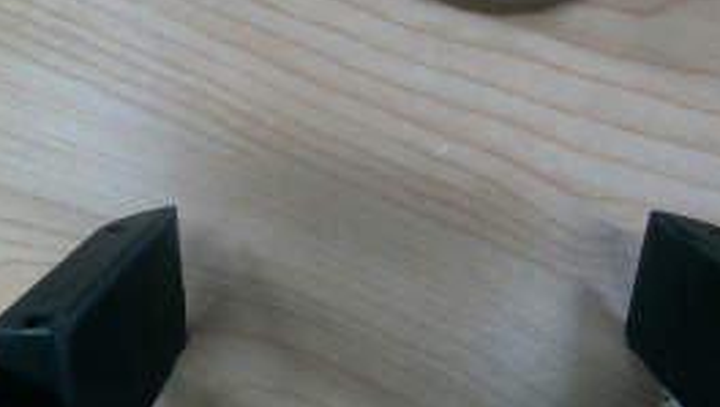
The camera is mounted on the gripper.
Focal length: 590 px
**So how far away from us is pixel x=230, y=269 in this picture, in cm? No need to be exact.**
11 cm or so.

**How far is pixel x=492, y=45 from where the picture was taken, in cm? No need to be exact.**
Estimated at 13 cm.

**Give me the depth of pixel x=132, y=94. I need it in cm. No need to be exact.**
Its depth is about 13 cm.

